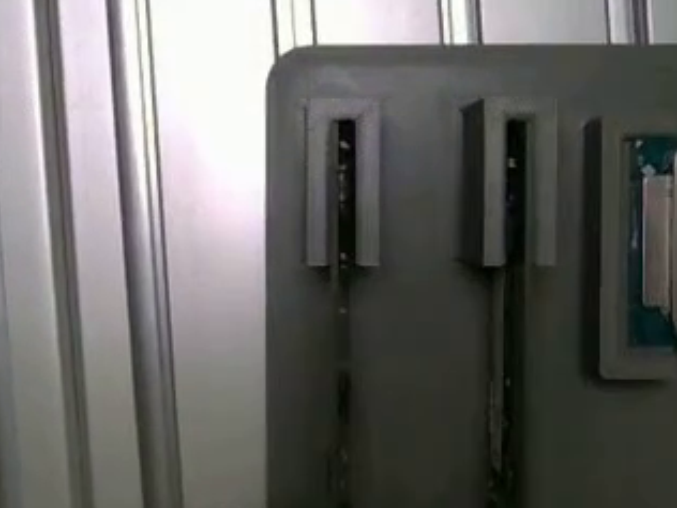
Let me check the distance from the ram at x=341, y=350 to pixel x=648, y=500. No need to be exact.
Approximately 81mm
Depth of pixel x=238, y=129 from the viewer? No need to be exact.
Approximately 200mm
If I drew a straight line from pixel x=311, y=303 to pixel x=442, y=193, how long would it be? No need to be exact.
Approximately 39mm
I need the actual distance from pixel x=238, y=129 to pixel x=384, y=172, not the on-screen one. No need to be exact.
Approximately 36mm
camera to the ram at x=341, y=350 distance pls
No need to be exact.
Approximately 191mm
